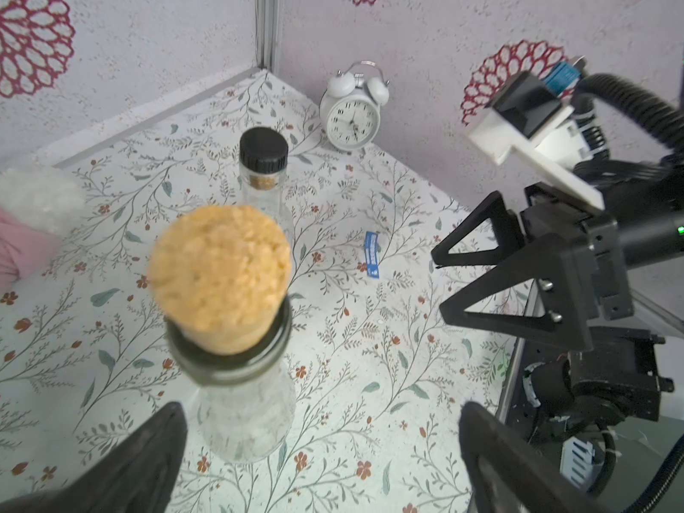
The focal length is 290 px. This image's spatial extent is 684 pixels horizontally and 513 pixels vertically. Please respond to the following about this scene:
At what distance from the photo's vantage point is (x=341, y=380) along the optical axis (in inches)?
14.42

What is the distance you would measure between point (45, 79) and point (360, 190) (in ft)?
1.590

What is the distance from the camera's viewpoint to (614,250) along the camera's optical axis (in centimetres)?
16.4

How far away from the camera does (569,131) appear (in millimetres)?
181

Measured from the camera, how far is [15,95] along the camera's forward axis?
0.353 m

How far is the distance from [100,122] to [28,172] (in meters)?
0.227

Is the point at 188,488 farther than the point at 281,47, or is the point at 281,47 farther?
the point at 281,47

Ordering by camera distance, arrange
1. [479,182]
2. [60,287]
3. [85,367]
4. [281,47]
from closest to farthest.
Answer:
[85,367] → [60,287] → [479,182] → [281,47]

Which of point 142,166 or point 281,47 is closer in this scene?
point 142,166

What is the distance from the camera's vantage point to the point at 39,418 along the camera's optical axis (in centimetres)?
27.4

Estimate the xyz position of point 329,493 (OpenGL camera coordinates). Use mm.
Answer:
(-14, -237, -309)

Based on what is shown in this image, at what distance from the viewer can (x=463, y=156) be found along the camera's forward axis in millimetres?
603

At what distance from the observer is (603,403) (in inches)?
13.17

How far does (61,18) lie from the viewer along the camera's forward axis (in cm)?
35.3

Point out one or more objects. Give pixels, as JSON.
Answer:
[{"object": "clear corked bottle", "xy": [243, 422]}]

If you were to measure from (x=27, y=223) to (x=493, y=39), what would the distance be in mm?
670

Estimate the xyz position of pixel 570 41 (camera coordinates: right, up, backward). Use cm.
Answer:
(33.1, 29.4, -43.2)

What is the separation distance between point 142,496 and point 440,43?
635mm
